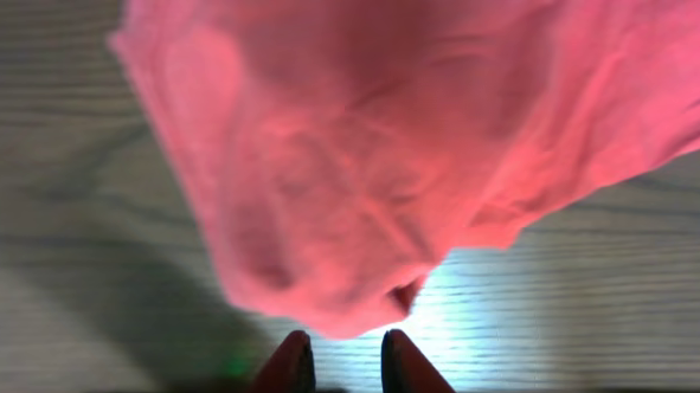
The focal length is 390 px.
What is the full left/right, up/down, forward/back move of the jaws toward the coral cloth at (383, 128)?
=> 1.9 cm to the right, 2.3 cm up and 13.2 cm forward
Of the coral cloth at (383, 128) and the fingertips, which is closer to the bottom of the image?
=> the fingertips
